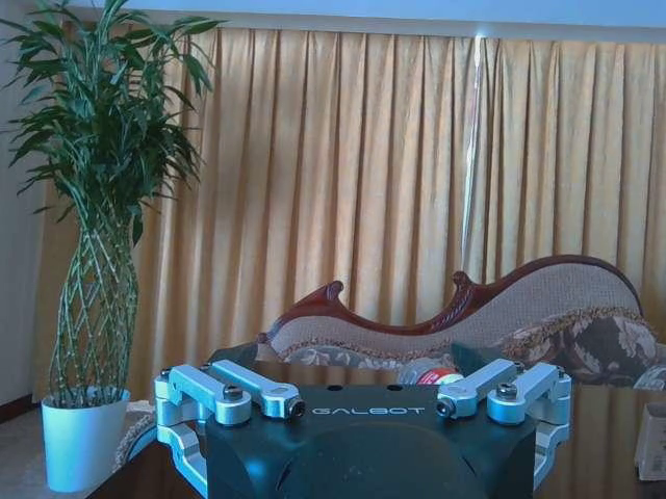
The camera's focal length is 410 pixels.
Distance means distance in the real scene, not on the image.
Give me the direct distance from the spot at pixel (x=568, y=85) to the spot at pixel (x=308, y=242).
=> About 5.9 ft
Which of the spot at pixel (x=21, y=449) or the spot at pixel (x=568, y=85) is the shorter distance from the camera?
=> The spot at pixel (x=21, y=449)
So how far away from us is the spot at pixel (x=383, y=286) in this picture?
=> About 7.7 ft
Estimate depth: the spot at pixel (x=321, y=255).
=> About 7.8 ft
the depth at the spot at pixel (x=163, y=286)?
=> About 7.8 ft
Quick one: depth of the spot at pixel (x=443, y=277)?
=> About 7.6 ft
Checking: how far is the spot at pixel (x=308, y=242) from my camera right now?
=> About 7.9 ft
